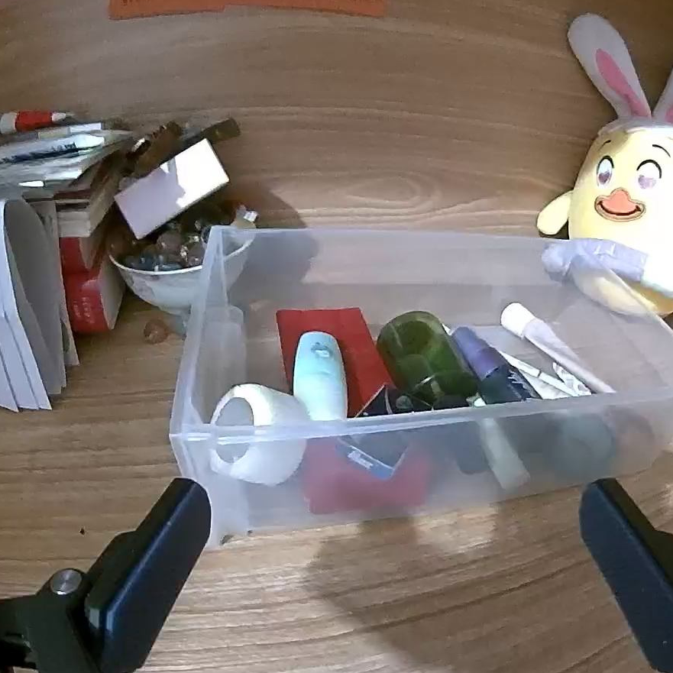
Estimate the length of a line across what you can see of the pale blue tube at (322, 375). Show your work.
Physical size: about 2.5 cm
Edge pixels: (292, 377), (345, 374)
Size in pixels = sqrt((345 - 292)^2 + (377 - 374)^2) = 53 px
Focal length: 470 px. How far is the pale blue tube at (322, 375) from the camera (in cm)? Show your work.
Depth = focal length * physical size / size in pixels = 470 * 2.5 / 53 = 22.2 cm
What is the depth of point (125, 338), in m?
0.288
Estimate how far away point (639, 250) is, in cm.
32.2
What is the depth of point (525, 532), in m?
0.216
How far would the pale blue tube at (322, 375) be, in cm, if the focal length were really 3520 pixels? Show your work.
Depth = focal length * physical size / size in pixels = 3520 * 2.5 / 53 = 166.0 cm
